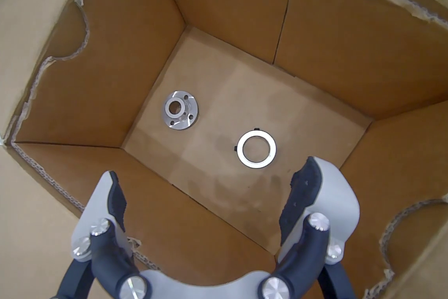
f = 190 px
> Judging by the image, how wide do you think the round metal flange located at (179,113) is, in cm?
~4.9 centimeters
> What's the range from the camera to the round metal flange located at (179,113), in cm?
~25.7 centimeters
